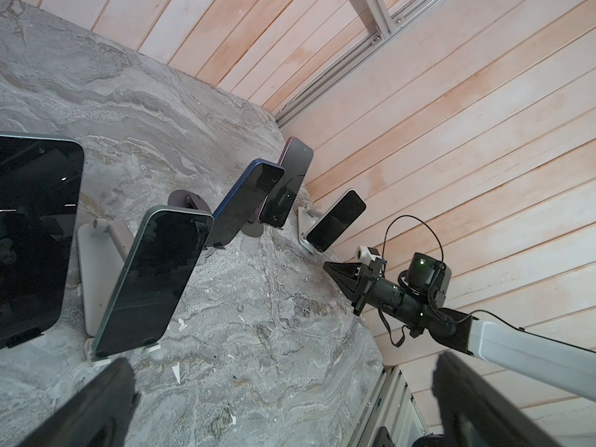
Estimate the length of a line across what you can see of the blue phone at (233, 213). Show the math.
Actual size: about 14.6 cm
Edge pixels: (209, 246), (272, 162)
Size in pixels = sqrt((272 - 209)^2 + (246 - 162)^2) = 105 px
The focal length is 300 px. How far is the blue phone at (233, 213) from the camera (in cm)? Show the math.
Distance from the camera = focal length * actual size / size in pixels = 300 * 14.6 / 105 = 41.7 cm
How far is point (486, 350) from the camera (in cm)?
46.5
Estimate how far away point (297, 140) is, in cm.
51.1
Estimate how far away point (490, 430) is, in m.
0.07
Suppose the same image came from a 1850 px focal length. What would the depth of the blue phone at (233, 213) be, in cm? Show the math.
Distance from the camera = focal length * actual size / size in pixels = 1850 * 14.6 / 105 = 257.2 cm
